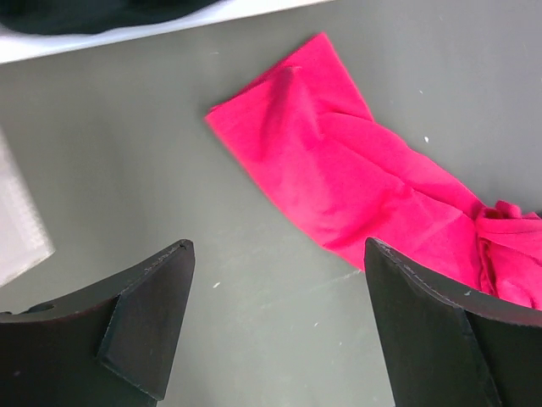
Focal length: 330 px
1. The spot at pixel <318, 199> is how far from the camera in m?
0.338 m or so.
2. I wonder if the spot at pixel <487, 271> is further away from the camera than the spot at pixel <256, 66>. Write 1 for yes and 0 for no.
1
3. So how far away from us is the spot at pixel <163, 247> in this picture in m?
The spot at pixel <163, 247> sits about 0.321 m away.
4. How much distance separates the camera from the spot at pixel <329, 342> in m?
Depth: 0.373 m.
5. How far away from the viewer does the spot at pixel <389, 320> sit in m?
I'd estimate 0.114 m.
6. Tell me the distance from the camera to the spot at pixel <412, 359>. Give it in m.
The spot at pixel <412, 359> sits about 0.095 m away.
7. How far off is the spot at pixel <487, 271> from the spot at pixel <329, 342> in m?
It comes to 0.202 m.
